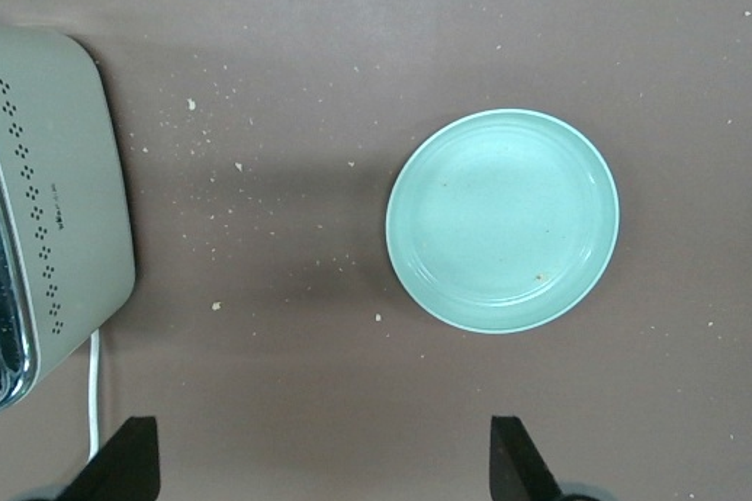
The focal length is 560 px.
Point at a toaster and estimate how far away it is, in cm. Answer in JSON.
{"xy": [0, 106], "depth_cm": 33.0}
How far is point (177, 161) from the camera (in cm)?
49.2
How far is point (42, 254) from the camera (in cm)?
35.7
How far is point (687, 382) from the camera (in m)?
0.544
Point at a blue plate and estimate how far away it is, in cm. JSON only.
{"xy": [504, 209], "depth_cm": 49.6}
